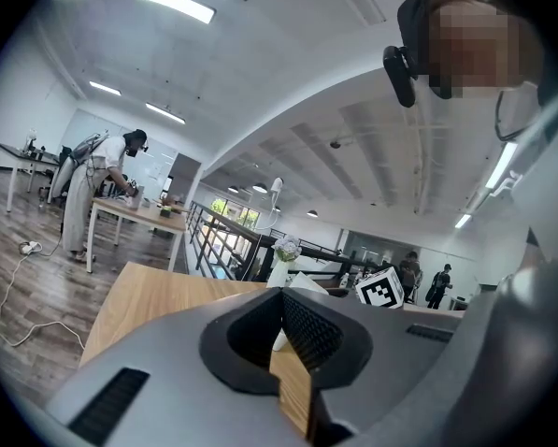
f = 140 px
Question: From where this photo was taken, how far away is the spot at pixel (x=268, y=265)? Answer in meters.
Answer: 1.02 m

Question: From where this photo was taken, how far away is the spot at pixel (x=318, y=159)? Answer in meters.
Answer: 4.01 m

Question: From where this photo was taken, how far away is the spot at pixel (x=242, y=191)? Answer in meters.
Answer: 6.06 m

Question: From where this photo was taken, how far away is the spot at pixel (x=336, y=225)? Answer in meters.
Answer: 5.45 m

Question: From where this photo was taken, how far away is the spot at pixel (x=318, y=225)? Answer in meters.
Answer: 5.85 m

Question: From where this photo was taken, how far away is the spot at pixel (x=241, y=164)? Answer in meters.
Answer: 5.75 m

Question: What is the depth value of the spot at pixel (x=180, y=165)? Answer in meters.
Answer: 3.91 m

